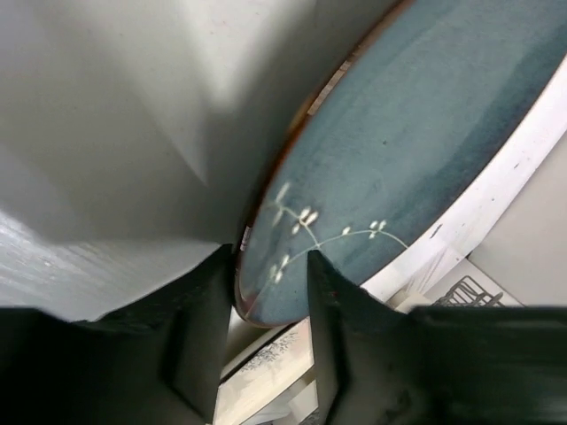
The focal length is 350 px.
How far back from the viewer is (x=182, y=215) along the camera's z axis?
12.3 cm

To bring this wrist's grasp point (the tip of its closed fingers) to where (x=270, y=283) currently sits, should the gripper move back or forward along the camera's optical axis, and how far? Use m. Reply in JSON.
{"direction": "forward", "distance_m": 0.019}

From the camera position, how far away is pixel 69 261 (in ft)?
0.345

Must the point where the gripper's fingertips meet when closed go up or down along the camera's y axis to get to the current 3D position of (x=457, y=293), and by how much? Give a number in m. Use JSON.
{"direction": "down", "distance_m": 0.114}

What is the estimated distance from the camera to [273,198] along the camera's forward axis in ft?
0.437

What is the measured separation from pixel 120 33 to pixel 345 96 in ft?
0.245

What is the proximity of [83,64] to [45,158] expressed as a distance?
24 mm

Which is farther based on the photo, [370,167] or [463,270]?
[463,270]

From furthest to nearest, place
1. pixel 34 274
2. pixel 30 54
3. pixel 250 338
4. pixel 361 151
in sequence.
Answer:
pixel 250 338
pixel 361 151
pixel 34 274
pixel 30 54

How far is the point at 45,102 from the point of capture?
7.3 centimetres

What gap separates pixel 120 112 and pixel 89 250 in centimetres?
4.7

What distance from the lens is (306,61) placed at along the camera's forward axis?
11.0 cm

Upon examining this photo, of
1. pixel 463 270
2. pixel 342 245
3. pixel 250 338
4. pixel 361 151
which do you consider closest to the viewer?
pixel 361 151

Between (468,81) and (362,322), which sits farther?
(468,81)

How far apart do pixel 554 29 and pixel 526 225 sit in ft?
2.426

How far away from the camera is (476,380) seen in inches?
1.21

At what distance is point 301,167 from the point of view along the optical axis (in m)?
0.134

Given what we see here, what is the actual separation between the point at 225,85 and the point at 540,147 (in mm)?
571

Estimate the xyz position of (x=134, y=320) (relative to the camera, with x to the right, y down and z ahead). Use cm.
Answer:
(-3.0, 2.1, 7.0)

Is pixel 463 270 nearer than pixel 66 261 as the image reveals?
No

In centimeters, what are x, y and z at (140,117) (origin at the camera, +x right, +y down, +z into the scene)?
(-3.7, -2.5, 8.8)

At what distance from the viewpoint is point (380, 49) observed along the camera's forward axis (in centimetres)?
11.5

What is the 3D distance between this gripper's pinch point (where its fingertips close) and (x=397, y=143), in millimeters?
83

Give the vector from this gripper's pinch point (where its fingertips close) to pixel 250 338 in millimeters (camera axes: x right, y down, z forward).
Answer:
(-18, 72, 101)

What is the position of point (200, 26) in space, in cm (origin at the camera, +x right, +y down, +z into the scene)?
(-2.0, -4.5, 8.2)

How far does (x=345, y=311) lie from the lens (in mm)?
80
